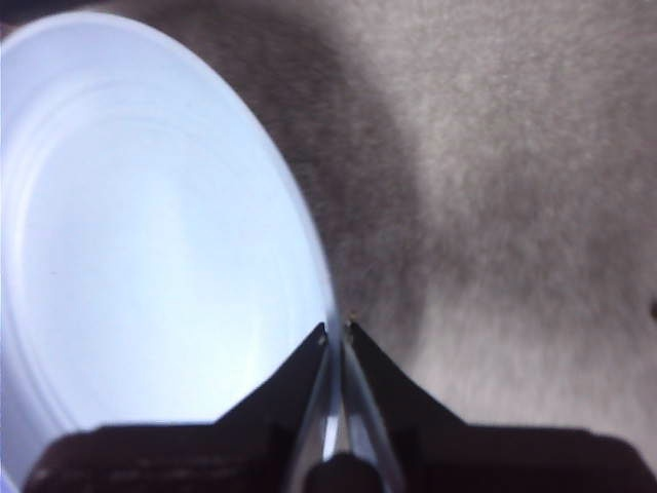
<question>What's the depth of the blue plate near (153, 237) in this frame? Tell me briefly.</question>
<answer>Depth: 17.5 cm.</answer>
<question>Estimate the distance from the camera to the spot at (402, 318). Answer in a sentence.</question>
<answer>The depth is 16.0 cm.</answer>
<question>the depth at the spot at (413, 41)? Tell me briefly.</question>
<answer>Roughly 14.7 cm.</answer>
<question>camera to the spot at (544, 197) longer than camera to the spot at (306, 117)?</question>
<answer>nope</answer>
<question>Could you check if the spot at (537, 401) is closer to the camera than 30 cm?</question>
<answer>yep</answer>
<question>How far is the spot at (600, 356) from where the picture was taken? Tell me briefly.</question>
<answer>Close to 13.2 cm.</answer>
<question>How far away does the spot at (84, 301) sit from the point where this was shot? Answer in a sentence.</question>
<answer>Its depth is about 19.1 cm.</answer>
<question>Estimate the real-world distance between the spot at (413, 41) and the blue plate near (153, 237). Tell me briefly.</question>
<answer>Somewhere around 11.5 cm.</answer>
